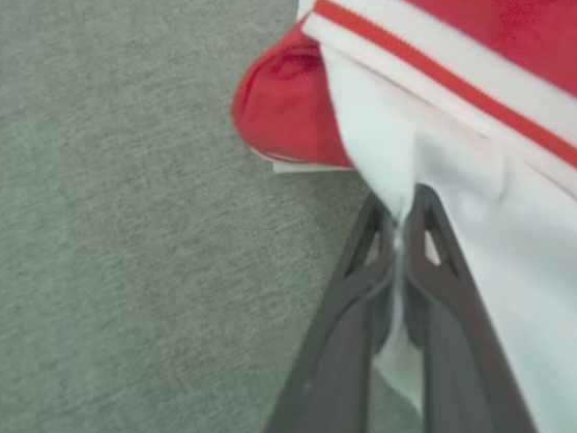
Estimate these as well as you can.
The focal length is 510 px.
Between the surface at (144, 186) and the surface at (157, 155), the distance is 0.9 cm.
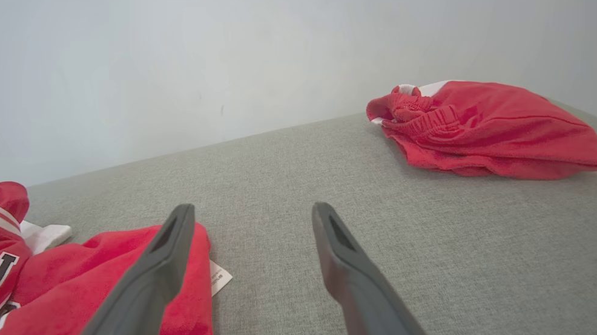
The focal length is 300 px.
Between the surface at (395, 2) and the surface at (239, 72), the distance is 27.8 cm.
